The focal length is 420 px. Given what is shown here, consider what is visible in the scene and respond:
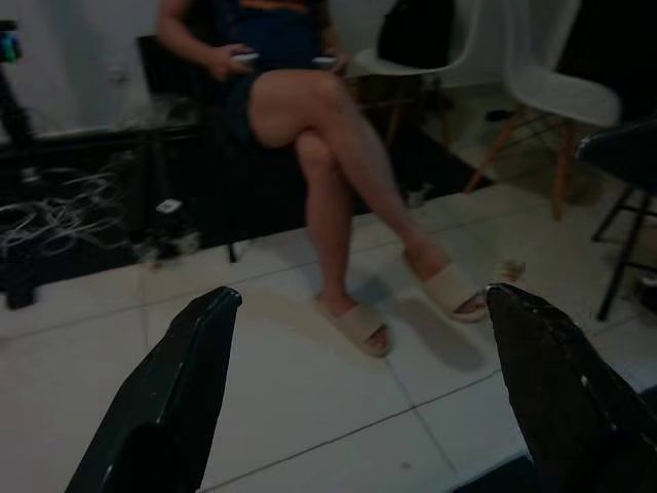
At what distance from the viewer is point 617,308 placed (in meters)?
1.20

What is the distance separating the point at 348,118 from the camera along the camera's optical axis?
853 mm

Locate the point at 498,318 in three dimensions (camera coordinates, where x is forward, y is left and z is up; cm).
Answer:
(10.4, -4.1, -1.9)

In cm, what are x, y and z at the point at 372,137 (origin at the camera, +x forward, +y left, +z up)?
(88.5, -8.3, 22.7)

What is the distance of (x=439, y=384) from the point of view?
3.231ft

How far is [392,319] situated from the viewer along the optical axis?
3.731 ft

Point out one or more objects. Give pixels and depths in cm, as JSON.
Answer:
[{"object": "sandal", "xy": [355, 327], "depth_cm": 104.2}]

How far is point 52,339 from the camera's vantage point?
3.347ft

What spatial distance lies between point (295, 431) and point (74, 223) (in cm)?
101.5

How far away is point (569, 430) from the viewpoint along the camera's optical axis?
73 millimetres

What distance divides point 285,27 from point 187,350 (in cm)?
117.2

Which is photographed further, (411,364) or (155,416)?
(411,364)

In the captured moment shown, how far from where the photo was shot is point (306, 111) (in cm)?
88.1

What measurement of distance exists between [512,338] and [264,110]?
37.13 inches

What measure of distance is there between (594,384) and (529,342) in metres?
0.02

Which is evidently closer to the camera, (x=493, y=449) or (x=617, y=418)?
(x=617, y=418)

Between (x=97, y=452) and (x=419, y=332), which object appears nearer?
(x=97, y=452)

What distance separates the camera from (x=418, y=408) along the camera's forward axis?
3.073 ft
